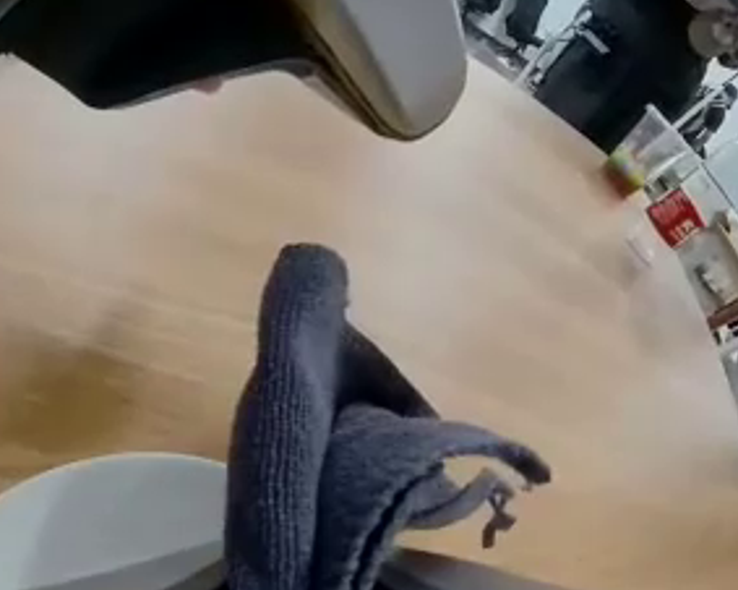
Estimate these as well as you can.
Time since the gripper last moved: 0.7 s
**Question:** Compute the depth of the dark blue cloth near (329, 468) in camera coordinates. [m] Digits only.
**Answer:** 0.088

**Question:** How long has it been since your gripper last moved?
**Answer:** 0.7 seconds

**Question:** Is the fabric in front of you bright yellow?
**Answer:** No, it's dark grey-blue.

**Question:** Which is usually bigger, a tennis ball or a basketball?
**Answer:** A basketball is usually bigger than a tennis ball.

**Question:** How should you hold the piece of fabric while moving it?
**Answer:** Grip it firmly without tugging.

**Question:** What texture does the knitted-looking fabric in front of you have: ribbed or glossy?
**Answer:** Ribbed

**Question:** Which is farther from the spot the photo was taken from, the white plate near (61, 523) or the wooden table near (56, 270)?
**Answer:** wooden table

